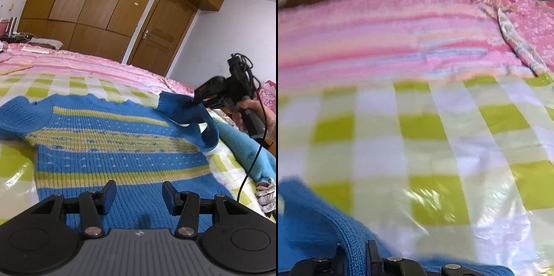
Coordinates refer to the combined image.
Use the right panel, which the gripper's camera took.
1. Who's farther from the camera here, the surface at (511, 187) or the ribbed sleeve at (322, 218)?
The more distant is the surface at (511, 187).
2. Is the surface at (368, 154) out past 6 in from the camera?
yes
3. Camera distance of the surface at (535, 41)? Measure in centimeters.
The surface at (535, 41) sits about 58.1 cm away.
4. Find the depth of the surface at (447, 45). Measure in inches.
It's 21.3 in away.
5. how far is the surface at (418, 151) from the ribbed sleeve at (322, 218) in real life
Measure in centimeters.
approx 18.3 cm
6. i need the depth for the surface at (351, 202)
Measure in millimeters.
250 mm, roughly.
